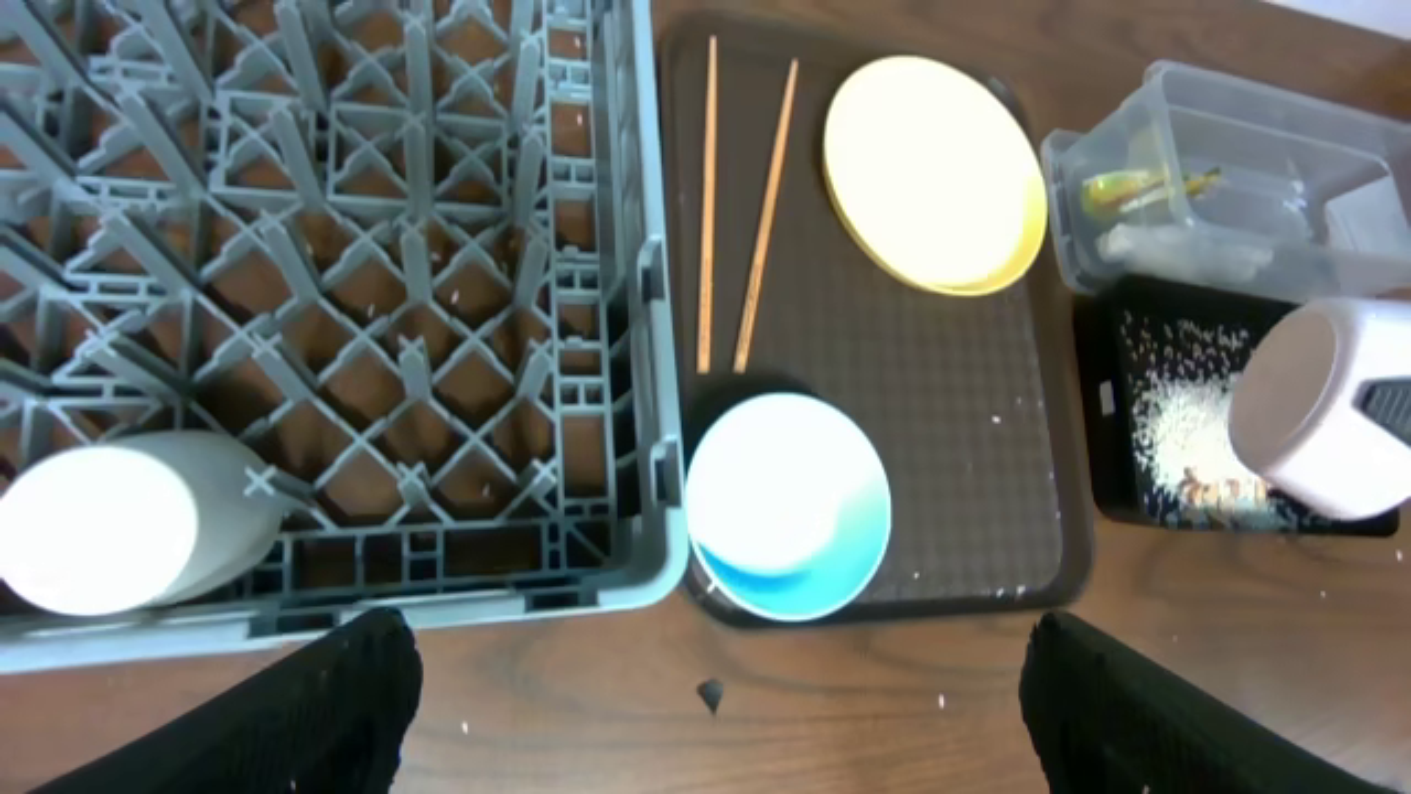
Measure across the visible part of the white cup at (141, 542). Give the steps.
Physical span ≈ 5.9 cm
Opposite edges: (122, 437), (153, 607)
Span in the image = √((153 − 122)² + (607 − 437)²) = 173 px
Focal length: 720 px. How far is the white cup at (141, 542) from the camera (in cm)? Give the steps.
Depth = focal length × physical span / span in the image = 720 × 5.9 / 173 = 24.6 cm
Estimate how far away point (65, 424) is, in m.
0.315
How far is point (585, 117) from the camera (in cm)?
43.7
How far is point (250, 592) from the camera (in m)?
0.318
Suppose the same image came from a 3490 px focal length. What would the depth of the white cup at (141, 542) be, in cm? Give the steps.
Depth = focal length × physical span / span in the image = 3490 × 5.9 / 173 = 119.0 cm
